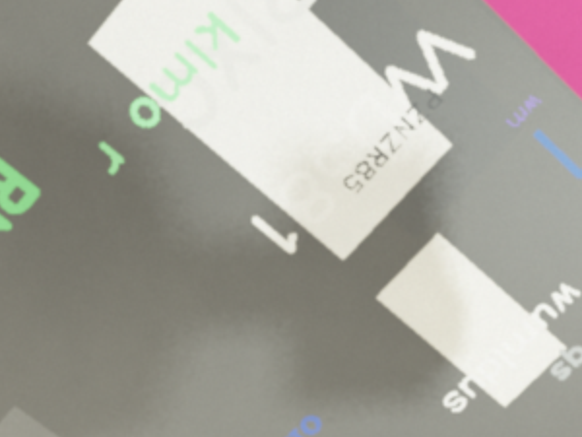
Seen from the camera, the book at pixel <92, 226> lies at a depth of 0.154 m.
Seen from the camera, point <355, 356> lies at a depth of 0.165 m.
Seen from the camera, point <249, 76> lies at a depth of 0.151 m.
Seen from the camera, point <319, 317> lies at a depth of 0.162 m.
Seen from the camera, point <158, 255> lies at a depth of 0.156 m.
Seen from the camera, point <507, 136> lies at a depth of 0.157 m.
